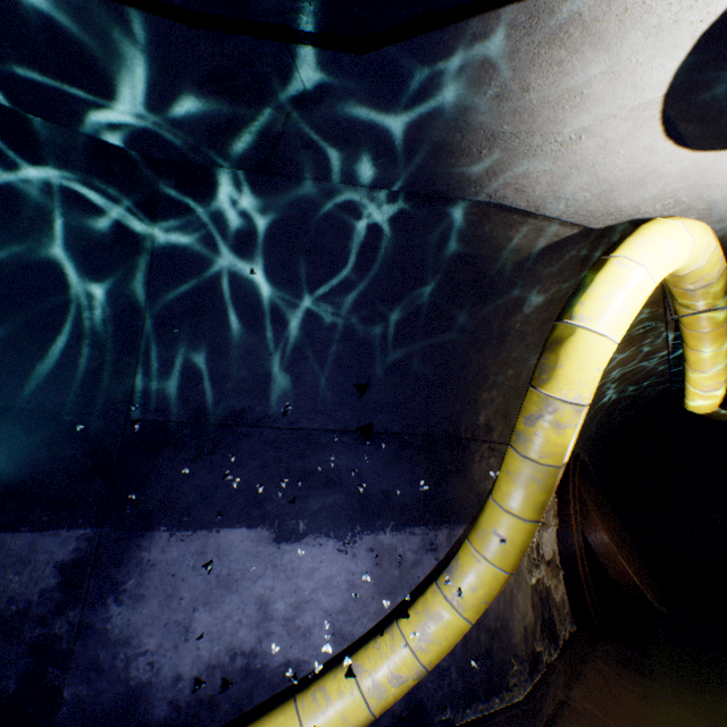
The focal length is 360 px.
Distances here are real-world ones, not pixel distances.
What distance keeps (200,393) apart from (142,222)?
1562 millimetres

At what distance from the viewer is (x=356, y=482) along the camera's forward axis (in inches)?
143

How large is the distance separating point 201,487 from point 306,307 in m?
1.97

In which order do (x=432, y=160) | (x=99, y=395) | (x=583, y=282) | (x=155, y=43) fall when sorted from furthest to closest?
(x=99, y=395) → (x=583, y=282) → (x=432, y=160) → (x=155, y=43)

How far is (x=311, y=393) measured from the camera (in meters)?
3.69

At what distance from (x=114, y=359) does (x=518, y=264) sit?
3.82 metres

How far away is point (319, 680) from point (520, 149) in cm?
408

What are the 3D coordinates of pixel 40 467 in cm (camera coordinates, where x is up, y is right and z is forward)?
(-88, -275, 309)

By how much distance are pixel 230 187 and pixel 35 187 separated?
1.35 m

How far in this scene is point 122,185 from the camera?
106 inches

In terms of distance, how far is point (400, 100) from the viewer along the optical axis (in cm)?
204

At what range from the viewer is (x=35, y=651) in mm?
2816

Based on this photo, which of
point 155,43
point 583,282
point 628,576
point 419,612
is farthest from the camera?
point 628,576

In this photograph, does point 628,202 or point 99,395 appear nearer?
point 628,202

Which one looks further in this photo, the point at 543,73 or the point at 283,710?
the point at 283,710

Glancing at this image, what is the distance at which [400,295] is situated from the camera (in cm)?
345

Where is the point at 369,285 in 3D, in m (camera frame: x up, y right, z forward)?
(0.72, 0.06, 3.38)

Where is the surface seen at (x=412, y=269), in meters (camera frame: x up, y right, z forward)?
(0.85, 0.45, 3.30)

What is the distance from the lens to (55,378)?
3172 millimetres

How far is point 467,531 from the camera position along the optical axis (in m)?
3.83

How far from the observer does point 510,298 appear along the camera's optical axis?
11.9 ft

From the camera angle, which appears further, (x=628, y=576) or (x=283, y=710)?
(x=628, y=576)

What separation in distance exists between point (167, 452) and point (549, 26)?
13.2 feet
